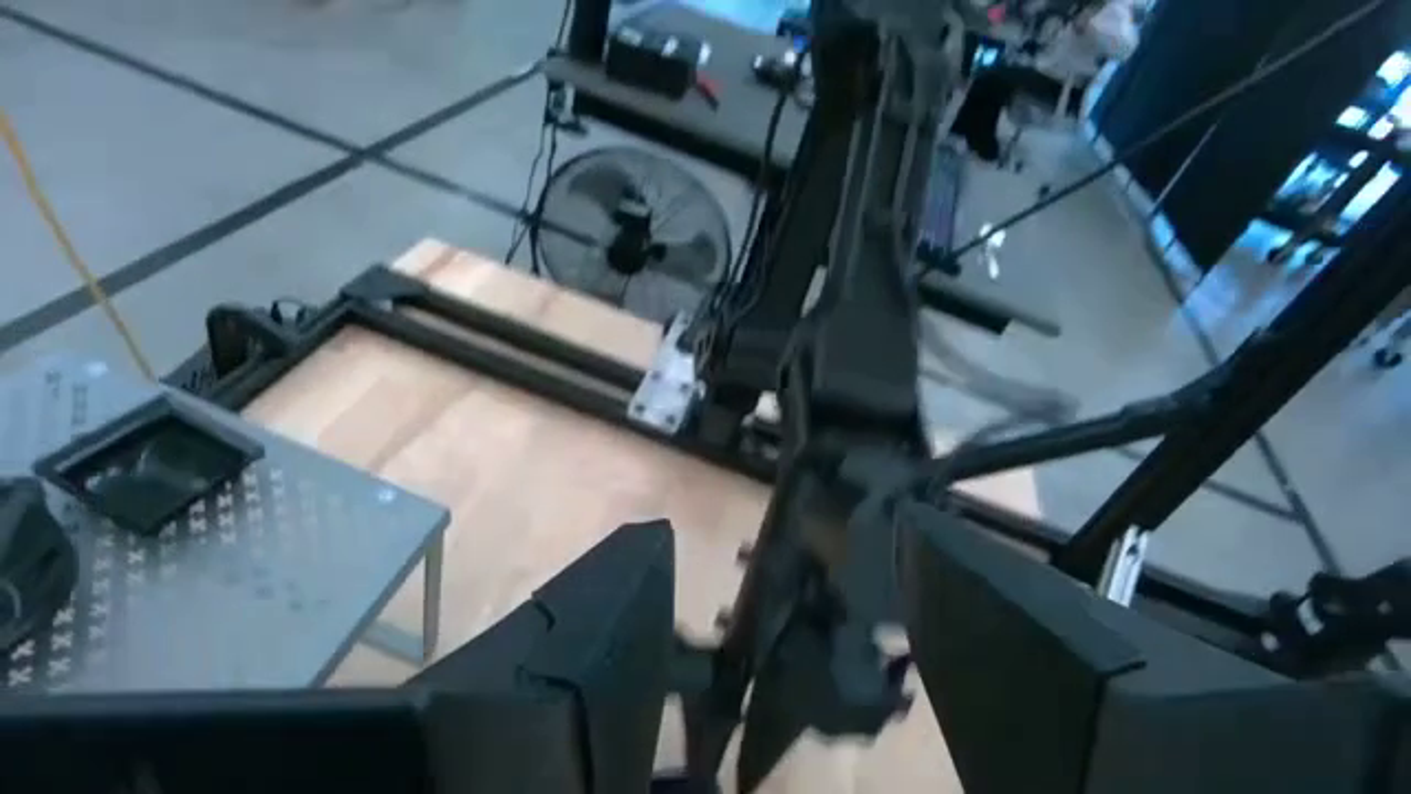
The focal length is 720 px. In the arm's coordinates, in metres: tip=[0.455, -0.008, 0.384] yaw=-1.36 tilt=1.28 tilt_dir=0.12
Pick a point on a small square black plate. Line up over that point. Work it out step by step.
Small square black plate: pixel (139, 466)
Where the gripper would land: below the picture
Offset right in the picture ≈ -0.220 m
Offset up in the picture ≈ 0.165 m
Picture right, in the arm's axes = (cos(yaw), sin(yaw)) = (cos(-1.36), sin(-1.36)) = (0.209, -0.978)
Picture up, in the arm's axes = (-sin(yaw), cos(yaw)) = (0.978, 0.209)
Move = offset right · picture right + offset up · picture up = -0.220 · (0.209, -0.978) + 0.165 · (0.978, 0.209) = (0.115, 0.250) m
New position = tip + move = (0.455, -0.008) + (0.115, 0.250) = (0.570, 0.242) m
Length of the move = √(0.115² + 0.250²) = 0.275 m
Already lined up (within 0.02 m)? 0.275 ≥ 0.02, so no
